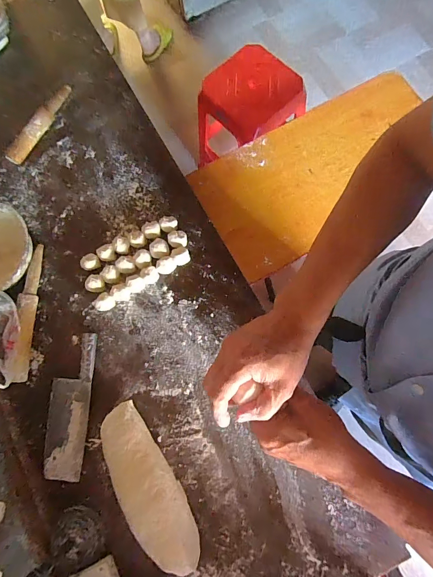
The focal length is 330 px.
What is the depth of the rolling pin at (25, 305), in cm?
73.8
